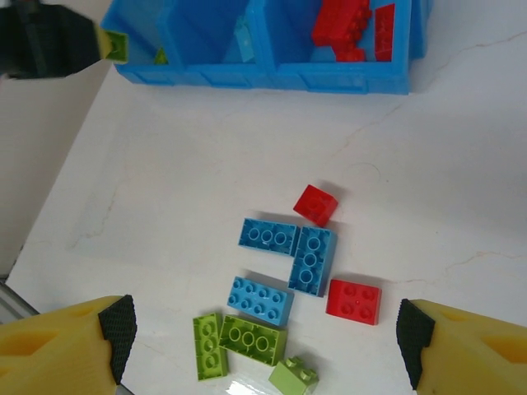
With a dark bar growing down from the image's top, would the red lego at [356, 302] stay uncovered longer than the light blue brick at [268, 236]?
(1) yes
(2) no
(1) yes
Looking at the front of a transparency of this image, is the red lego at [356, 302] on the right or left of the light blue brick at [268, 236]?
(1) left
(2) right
(2) right
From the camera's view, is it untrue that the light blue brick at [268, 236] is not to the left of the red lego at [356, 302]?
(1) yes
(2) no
(1) yes
